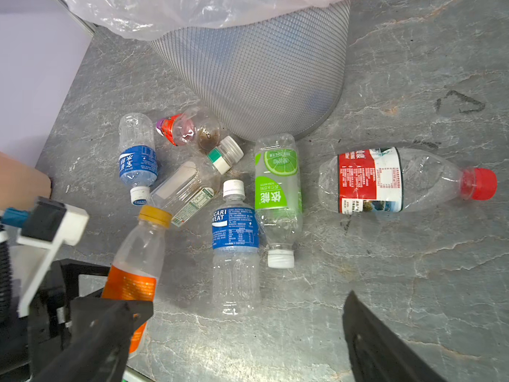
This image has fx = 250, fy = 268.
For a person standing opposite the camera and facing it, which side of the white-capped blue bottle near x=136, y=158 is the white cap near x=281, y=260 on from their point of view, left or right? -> left
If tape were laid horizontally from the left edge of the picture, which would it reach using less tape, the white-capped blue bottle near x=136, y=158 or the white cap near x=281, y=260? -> the white-capped blue bottle
